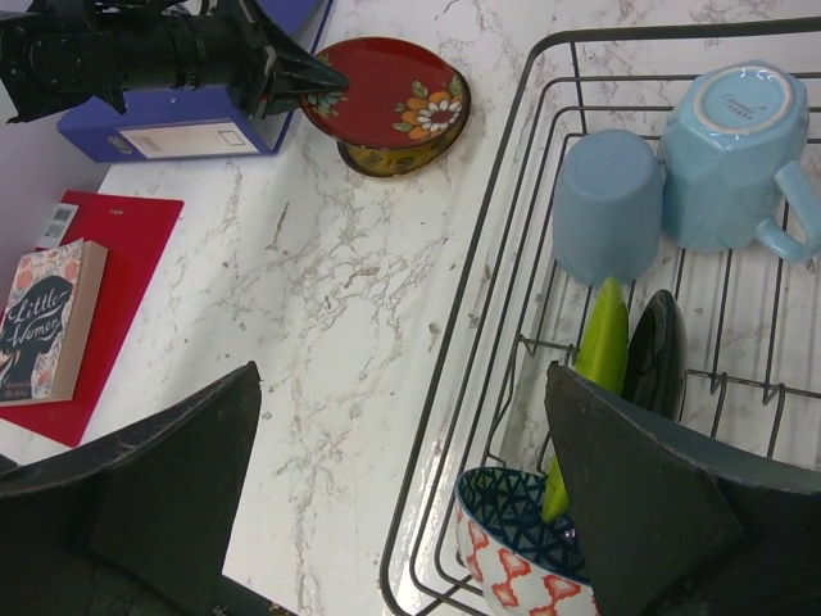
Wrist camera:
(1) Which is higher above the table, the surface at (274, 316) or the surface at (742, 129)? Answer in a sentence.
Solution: It's the surface at (742, 129).
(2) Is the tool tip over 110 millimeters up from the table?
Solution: Yes.
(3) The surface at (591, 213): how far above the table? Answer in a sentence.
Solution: It's 117 millimeters up.
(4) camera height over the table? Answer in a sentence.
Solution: The camera is at 403 millimeters.
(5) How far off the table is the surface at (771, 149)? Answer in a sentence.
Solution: It's 125 millimeters up.
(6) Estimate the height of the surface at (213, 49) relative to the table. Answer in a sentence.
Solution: Its height is 176 millimeters.
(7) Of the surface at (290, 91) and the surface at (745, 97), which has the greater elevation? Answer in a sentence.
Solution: It's the surface at (745, 97).
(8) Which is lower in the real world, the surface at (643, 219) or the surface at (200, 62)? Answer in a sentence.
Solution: The surface at (643, 219) is lower.
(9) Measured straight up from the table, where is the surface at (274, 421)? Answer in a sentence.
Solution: It's 0 millimeters up.
